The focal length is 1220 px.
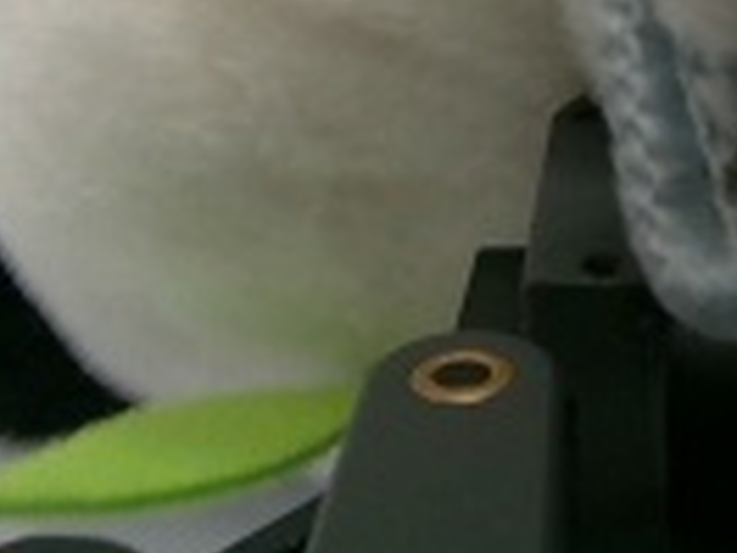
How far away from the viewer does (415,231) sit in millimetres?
108

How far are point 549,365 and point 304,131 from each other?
1.71 inches

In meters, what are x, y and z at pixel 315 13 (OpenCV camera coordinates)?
(-0.005, -0.025, 0.117)

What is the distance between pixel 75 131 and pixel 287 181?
0.020 m

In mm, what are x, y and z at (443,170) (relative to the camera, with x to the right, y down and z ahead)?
(6, -9, 103)

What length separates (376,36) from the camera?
0.336 feet

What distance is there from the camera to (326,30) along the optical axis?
112 millimetres

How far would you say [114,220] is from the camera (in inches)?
4.84

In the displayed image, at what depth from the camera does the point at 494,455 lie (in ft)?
0.217

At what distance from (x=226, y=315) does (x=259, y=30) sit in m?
0.028

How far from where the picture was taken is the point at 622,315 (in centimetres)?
7.7

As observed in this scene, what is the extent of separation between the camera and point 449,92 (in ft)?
0.330

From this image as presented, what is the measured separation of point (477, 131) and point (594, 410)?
0.099ft

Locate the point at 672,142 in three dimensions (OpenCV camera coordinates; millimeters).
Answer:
(20, -9, 79)

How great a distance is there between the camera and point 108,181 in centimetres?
12.0

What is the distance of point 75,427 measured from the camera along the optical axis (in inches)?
6.93
